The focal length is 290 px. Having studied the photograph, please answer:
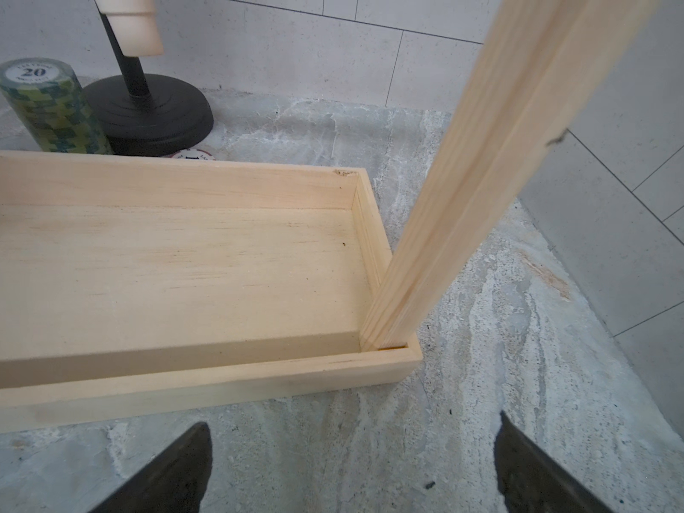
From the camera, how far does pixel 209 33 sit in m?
0.335

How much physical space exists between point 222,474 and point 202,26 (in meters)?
0.395

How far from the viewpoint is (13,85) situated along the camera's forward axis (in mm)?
182

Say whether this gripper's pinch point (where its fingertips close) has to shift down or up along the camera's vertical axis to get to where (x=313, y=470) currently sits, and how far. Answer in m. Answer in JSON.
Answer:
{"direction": "down", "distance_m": 0.046}

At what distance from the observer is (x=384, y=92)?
402 millimetres

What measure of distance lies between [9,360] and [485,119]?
9.41 inches

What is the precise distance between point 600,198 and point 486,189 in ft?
1.050

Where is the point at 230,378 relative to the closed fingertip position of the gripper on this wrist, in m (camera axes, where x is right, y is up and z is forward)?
(-0.054, 0.003, 0.039)

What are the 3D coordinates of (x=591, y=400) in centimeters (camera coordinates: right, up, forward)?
(17.1, -9.2, 18.7)

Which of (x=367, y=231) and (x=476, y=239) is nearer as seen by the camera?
(x=476, y=239)

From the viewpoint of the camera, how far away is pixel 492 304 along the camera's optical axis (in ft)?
0.733

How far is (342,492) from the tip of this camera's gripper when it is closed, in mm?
71

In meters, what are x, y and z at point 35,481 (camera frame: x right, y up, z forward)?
(-0.136, -0.093, 0.126)

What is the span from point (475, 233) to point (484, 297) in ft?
0.521

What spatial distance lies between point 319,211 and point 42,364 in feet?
0.632

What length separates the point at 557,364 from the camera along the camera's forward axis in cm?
20.0

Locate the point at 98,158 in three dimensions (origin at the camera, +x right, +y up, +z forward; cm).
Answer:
(-16.3, 6.1, 20.1)

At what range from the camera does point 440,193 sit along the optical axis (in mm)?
89

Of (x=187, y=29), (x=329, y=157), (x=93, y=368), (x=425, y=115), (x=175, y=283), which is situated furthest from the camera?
(x=425, y=115)

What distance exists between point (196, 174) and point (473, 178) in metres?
0.201

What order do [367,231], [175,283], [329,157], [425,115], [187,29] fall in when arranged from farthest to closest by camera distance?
[425,115] > [187,29] > [329,157] > [367,231] > [175,283]

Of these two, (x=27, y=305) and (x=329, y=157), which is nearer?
(x=27, y=305)

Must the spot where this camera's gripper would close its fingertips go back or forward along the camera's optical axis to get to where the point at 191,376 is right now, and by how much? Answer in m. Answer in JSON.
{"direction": "forward", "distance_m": 0.036}

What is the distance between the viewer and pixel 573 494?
60 mm

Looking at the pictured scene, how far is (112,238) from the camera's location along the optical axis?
0.674 ft

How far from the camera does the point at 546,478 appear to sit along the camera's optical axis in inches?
2.56

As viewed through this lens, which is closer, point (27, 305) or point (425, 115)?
point (27, 305)
